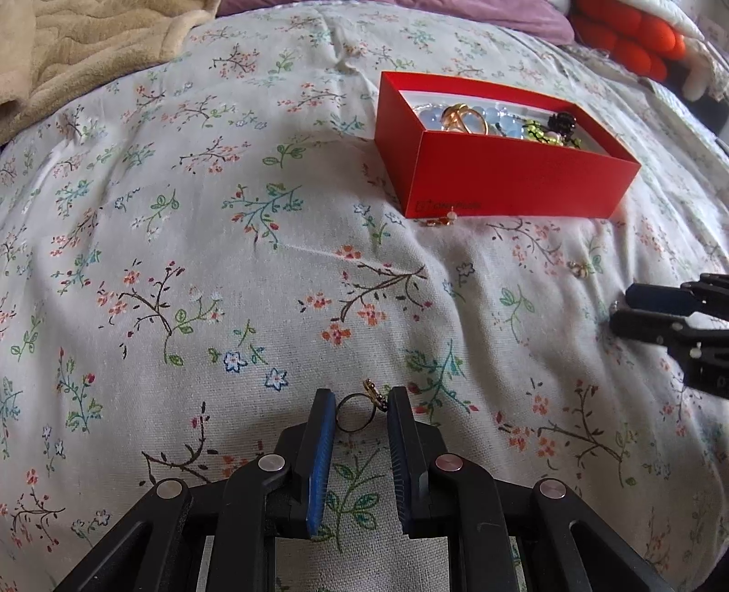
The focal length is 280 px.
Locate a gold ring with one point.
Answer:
(457,122)

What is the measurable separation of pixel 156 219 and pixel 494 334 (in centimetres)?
20.2

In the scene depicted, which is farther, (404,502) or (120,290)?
(120,290)

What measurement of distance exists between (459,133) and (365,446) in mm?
147

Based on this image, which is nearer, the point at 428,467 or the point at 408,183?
the point at 428,467

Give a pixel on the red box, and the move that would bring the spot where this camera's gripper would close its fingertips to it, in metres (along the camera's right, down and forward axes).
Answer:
(515, 182), offset (0.089, -0.108, 0.044)

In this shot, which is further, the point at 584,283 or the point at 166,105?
the point at 166,105

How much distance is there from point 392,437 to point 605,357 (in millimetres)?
132

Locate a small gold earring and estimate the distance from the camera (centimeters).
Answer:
(441, 220), 18.8 centimeters

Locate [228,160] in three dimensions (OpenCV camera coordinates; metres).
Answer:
(-0.091, -0.097, 0.196)

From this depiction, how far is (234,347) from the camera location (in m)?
0.133

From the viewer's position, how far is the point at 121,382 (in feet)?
0.394

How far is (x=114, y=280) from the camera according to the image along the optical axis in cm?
15.0

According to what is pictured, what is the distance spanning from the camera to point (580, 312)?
0.534 feet

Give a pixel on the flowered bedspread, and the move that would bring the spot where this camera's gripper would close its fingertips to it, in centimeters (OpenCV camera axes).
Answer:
(182, 273), offset (-9.2, -5.1, 2.1)

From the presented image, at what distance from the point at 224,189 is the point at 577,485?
24.6 centimetres

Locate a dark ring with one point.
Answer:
(358, 415)

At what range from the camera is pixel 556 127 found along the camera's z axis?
20.5 cm

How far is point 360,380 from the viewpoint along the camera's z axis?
0.434ft

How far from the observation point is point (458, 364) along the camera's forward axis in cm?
14.1

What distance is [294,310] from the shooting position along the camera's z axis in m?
0.144

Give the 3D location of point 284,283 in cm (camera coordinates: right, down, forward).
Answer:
(-3.7, -1.0, 15.2)
